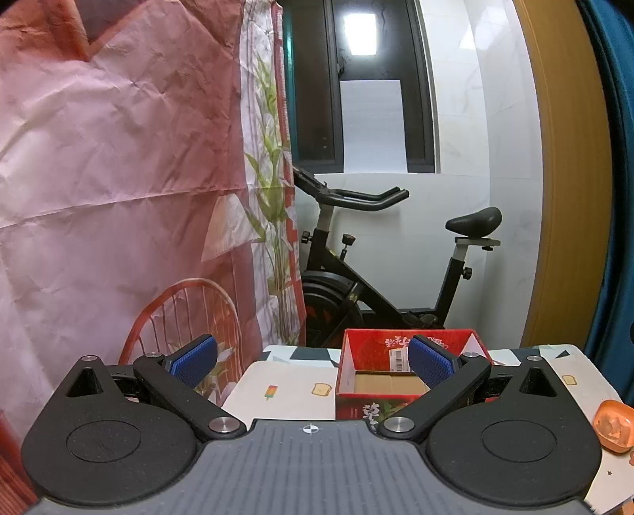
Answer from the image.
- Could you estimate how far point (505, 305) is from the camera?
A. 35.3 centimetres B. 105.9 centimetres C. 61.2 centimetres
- B
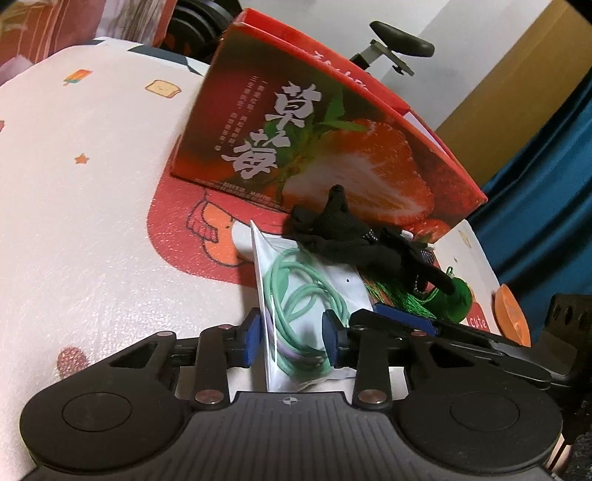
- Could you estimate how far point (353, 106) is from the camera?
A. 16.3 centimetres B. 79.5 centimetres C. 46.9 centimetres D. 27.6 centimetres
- A
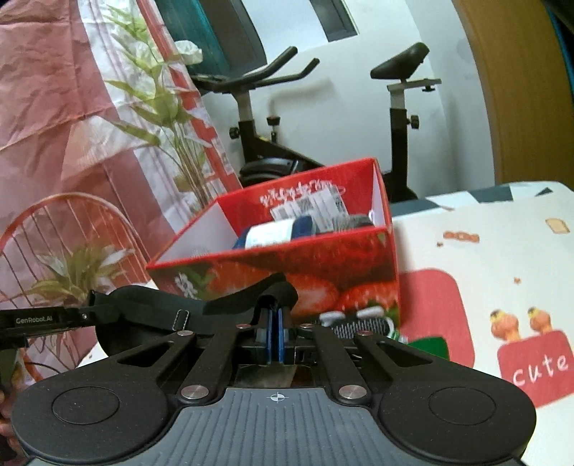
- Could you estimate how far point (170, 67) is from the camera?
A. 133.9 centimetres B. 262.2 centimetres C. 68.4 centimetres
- C
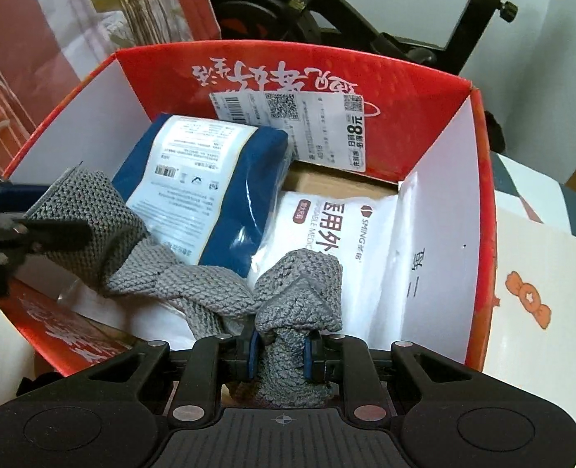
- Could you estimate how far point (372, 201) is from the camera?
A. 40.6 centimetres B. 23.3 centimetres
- B
